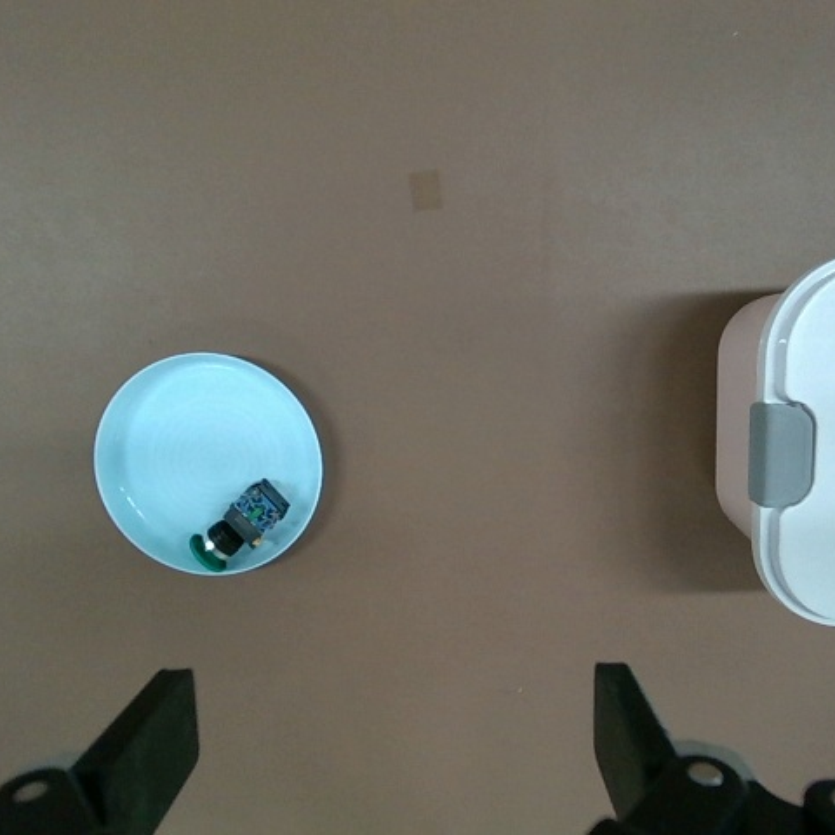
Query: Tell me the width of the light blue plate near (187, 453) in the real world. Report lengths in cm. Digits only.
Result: 18.4
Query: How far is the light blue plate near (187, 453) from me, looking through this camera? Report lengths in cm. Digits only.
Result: 55.9
